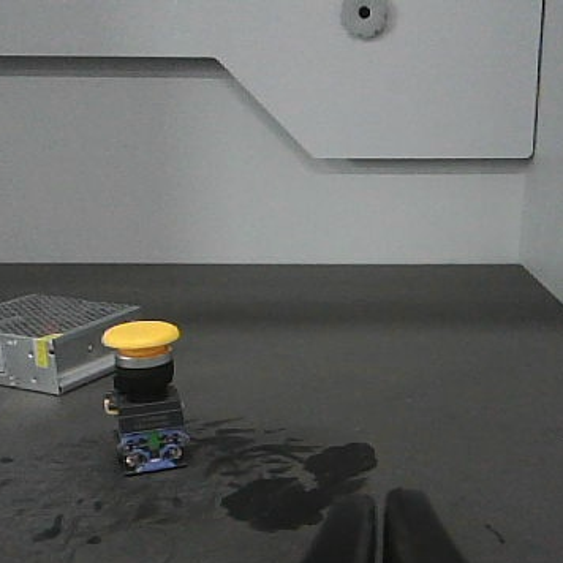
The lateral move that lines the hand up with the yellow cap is 0.121m to the left.
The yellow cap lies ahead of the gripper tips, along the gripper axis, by 0.275m.
